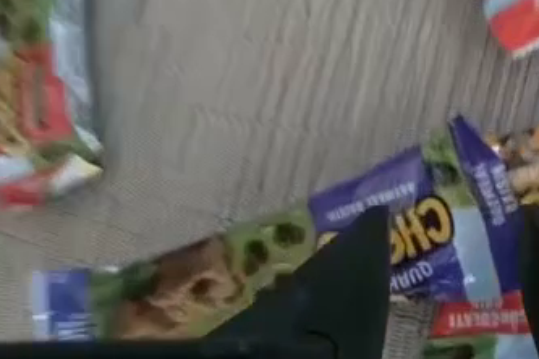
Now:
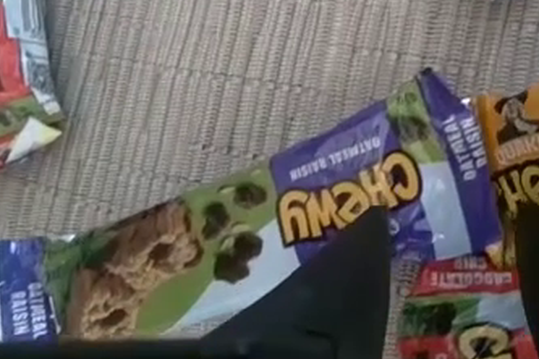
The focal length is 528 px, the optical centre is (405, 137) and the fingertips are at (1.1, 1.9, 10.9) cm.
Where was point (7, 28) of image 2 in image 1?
[55, 68]
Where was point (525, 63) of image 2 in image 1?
out of view
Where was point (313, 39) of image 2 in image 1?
[343, 88]
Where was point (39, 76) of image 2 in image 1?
[83, 115]
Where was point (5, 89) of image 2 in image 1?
[50, 127]
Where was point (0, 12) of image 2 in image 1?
[50, 53]
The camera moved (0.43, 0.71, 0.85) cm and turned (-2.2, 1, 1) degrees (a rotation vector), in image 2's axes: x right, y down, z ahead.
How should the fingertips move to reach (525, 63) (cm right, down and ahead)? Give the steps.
Match in image 1: out of view, so can't triangulate
Depth ≈ 12.8 cm
Right of the camera = (x - centre x) × depth / focal length = (525 - 405) × 12.8 / 528 = 2.9 cm
Down from the camera = (y - centre y) × depth / focal length = (63 - 137) × 12.8 / 528 = -1.8 cm
Offset = (right, down, depth) - fingertips = (2.9, -1.8, 12.8) - (1.1, 1.9, 10.9) = (1.8, -3.7, 1.9) cm
Between the fingers? no
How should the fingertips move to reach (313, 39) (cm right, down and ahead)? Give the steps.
Match in image 1: (343, 88)
Lens distortion: small
Without the rotation = (343, 88) rotated by (2.2, -1, -1) degrees = (332, 69)
Shift in y = 69 - 39 = 30 px
Pixels from centre = 69 - 137 = -68 px
Depth = (focal length × move down - pixels from centre × move ahead) / shift = (528 × 0.71 - (-68) × 0.85) / 30 = (374.88 - (-57.8)) / 30 = 432.68 / 30 = 14.4 cm
Right of the camera = (x - centre x) × depth / focal length = (313 - 405) × 14.4 / 528 = -2.5 cm
Down from the camera = (y - centre y) × depth / focal length = (39 - 137) × 14.4 / 528 = -2.7 cm
Offset = (right, down, depth) - fingertips = (-2.5, -2.7, 14.4) - (1.1, 1.9, 10.9) = (-3.6, -4.6, 3.5) cm
Between the fingers? no
